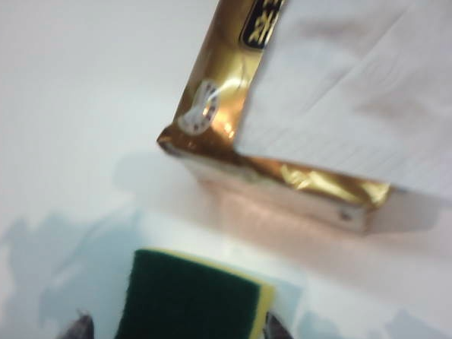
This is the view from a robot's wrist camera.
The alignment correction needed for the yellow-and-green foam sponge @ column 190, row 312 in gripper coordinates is 0.2 centimetres to the left and 5.2 centimetres down.
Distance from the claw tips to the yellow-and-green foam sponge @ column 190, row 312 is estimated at 6.7 centimetres.
